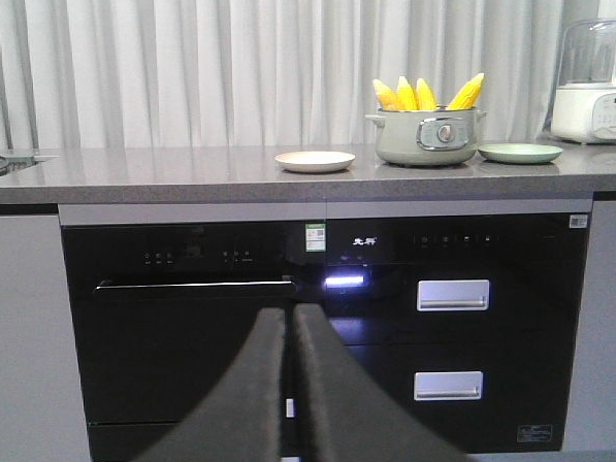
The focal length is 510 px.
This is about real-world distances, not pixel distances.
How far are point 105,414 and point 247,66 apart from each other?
1085mm

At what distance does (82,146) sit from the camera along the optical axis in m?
1.691

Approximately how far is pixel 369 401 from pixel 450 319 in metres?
1.204

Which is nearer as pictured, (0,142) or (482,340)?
(482,340)

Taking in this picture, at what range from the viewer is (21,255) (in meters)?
1.099

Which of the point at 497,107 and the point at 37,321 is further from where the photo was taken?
the point at 497,107

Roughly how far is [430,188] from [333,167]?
220 mm

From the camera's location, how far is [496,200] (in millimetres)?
1144

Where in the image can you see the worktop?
(176,172)

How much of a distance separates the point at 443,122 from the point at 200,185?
0.563 m

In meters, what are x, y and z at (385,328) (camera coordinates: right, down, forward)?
(0.182, 0.229, 1.222)

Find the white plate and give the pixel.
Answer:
(315,160)

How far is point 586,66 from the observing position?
5.286ft

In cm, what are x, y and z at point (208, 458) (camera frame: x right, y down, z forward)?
(-1.2, 2.7, 6.3)

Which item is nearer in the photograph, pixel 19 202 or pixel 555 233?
pixel 19 202

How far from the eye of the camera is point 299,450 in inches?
4.25

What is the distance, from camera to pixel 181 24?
159.5 centimetres

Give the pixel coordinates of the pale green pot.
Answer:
(428, 140)

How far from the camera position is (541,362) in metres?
1.269

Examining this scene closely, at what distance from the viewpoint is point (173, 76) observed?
5.352 ft

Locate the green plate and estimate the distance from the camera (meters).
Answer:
[518,153], 1.326 meters
